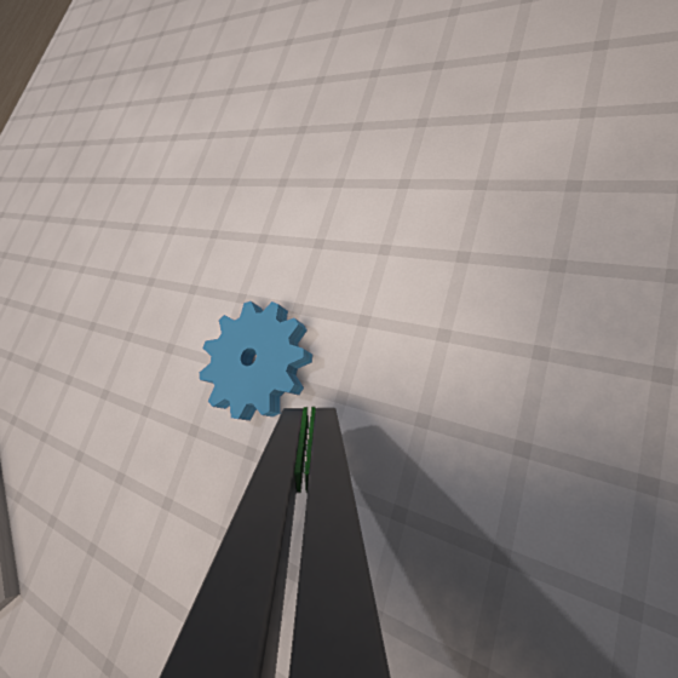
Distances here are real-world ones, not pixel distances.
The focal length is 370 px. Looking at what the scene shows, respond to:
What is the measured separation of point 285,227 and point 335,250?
0.100ft

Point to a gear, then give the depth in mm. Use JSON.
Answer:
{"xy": [268, 366], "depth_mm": 140}

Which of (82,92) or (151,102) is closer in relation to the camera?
(151,102)

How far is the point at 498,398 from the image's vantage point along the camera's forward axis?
116mm

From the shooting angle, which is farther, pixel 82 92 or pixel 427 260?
pixel 82 92

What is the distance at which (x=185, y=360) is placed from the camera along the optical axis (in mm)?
167

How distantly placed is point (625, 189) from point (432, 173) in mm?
65

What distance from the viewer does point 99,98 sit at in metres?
0.27

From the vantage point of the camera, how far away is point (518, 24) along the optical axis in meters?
0.15

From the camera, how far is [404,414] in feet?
0.41

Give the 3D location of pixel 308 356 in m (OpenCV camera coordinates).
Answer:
(-0.012, 0.007, 0.140)

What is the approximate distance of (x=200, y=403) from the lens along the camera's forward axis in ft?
0.52

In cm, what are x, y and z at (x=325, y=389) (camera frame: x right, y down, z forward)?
(-0.5, 1.9, 13.8)

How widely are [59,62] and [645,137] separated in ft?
1.39

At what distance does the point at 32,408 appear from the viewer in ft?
0.65

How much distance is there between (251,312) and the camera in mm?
151

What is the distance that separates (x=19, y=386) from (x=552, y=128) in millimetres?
286

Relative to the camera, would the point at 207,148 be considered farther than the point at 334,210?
Yes
